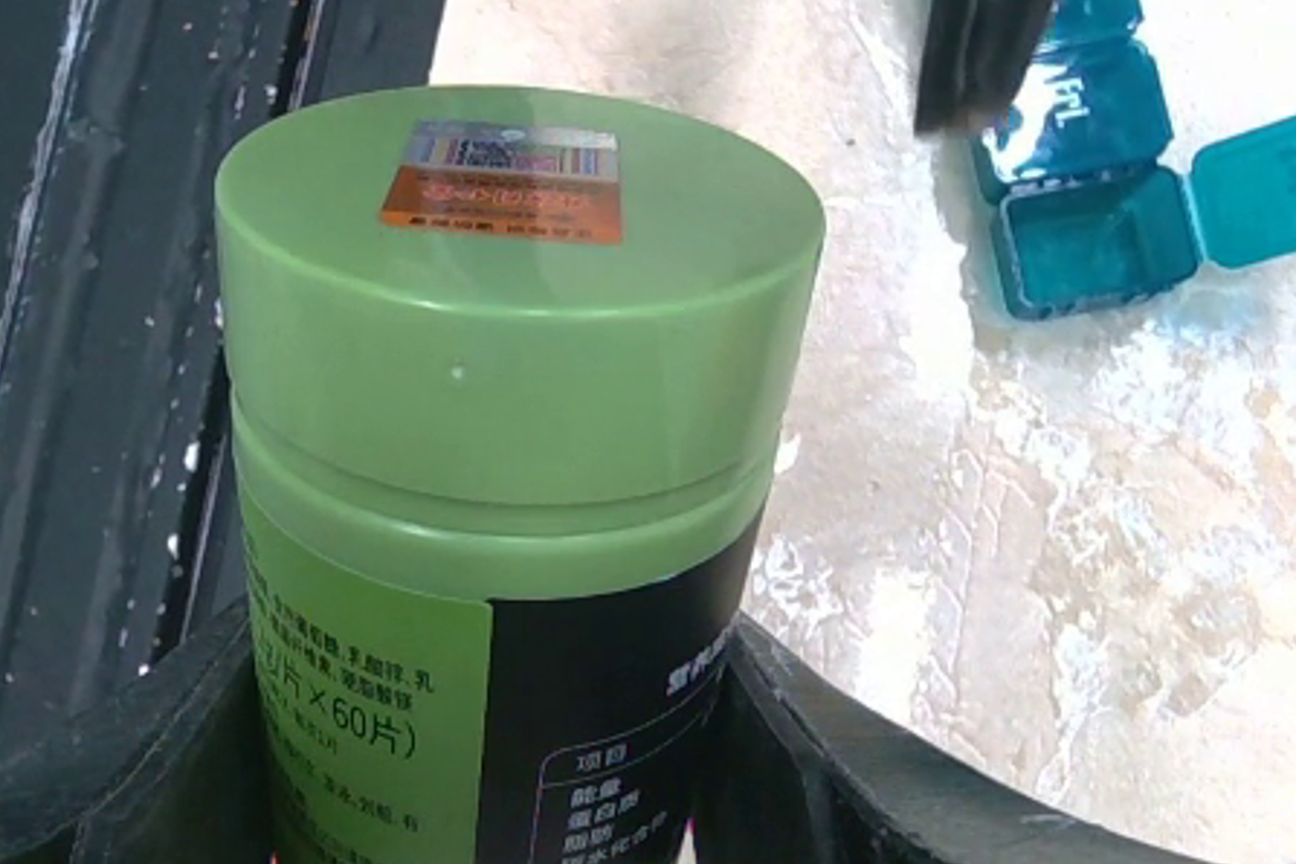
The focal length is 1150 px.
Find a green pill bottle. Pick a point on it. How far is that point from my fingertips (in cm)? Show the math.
Where the fingertips would meet: pixel (487, 619), depth ≈ 14.9 cm
Green pill bottle: pixel (517, 305), depth ≈ 7.5 cm
Ahead = object depth − fingertip depth = 7.5 − 14.9 = -7.4 cm
Right of the fingertips ≈ 0.3 cm
Down from the fingertips ≈ -2.9 cm
Straight-line distance = √(ahead² + right² + down²) = √((-7.4)² + 0.3² + (-2.9)²) = 8.0 cm
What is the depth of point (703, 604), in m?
0.097
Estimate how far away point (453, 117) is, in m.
0.106
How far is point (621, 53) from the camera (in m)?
0.299
